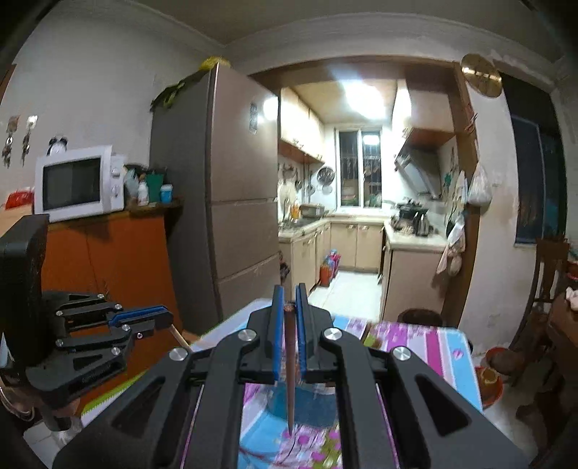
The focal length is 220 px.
- Need depth of the holder at pixel x=307, y=400 from the camera. Use a full sentence.
- The holder at pixel x=307, y=400 lies at roughly 11.3 in from the camera.
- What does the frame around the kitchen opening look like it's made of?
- It looks like it's made of brown wood.
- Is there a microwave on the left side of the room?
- Yes, a white microwave sits on top of the orange-brown cabinet on the left.
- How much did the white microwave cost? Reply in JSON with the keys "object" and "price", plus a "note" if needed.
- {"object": "white microwave", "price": null, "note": "The price can't be told from the photo."}
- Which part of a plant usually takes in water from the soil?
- The roots
